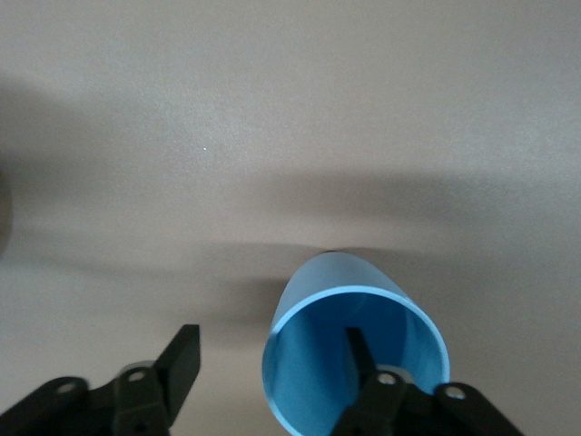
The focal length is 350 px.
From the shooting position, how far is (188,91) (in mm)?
228

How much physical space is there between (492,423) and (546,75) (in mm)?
224

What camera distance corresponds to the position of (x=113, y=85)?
228 mm

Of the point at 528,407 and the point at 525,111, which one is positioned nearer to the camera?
the point at 525,111

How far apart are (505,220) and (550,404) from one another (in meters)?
0.148

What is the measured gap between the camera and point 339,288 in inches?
5.63

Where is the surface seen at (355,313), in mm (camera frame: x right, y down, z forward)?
(44, 66, 251)

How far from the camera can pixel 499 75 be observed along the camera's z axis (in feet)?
0.731

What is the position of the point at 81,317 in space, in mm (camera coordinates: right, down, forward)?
(-156, 70, 257)

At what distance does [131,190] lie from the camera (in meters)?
0.240

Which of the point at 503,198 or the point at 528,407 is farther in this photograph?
the point at 528,407

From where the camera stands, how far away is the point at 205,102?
0.229m

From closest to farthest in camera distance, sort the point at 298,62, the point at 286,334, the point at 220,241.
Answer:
the point at 286,334, the point at 298,62, the point at 220,241

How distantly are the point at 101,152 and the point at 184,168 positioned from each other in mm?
58

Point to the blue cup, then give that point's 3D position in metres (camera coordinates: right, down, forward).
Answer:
(313, 363), at (0.012, 0.082, 0.204)

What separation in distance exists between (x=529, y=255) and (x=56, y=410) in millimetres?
274

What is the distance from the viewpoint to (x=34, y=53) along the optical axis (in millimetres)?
226

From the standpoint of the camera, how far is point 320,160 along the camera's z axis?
0.234 meters
